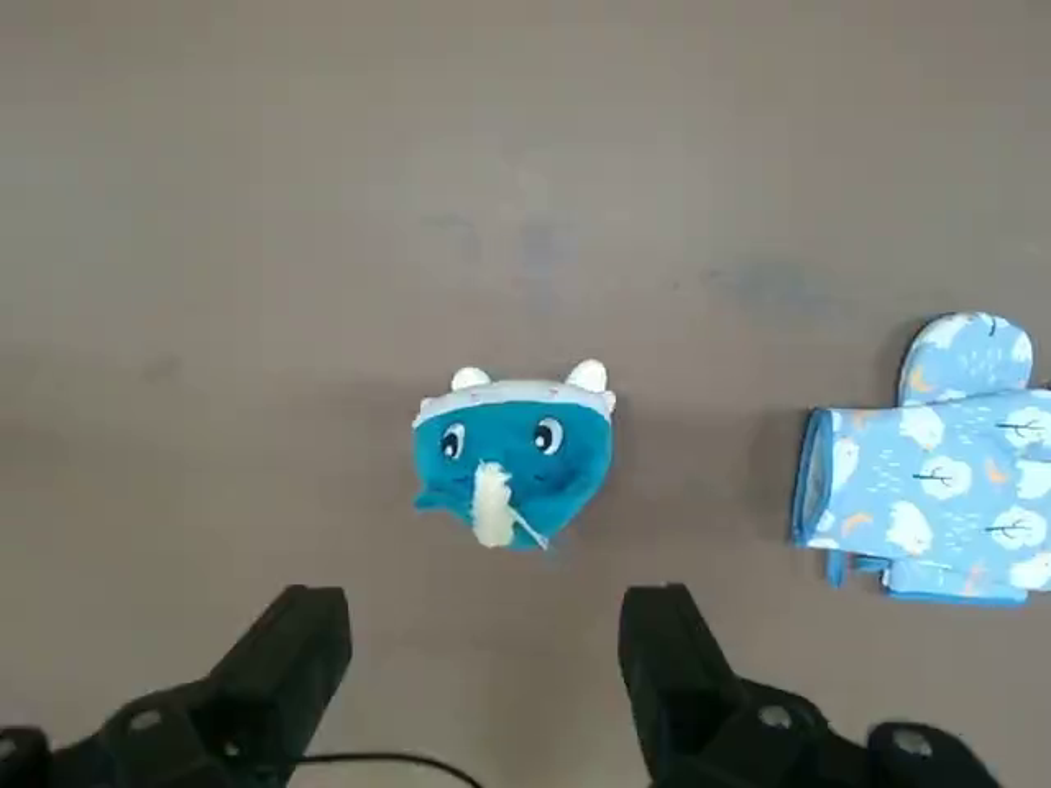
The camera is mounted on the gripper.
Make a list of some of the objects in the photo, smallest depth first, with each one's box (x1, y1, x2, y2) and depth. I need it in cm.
blue plush toy: [414, 360, 616, 550], 39.3 cm
blue oven mitt: [793, 314, 1051, 604], 53.6 cm

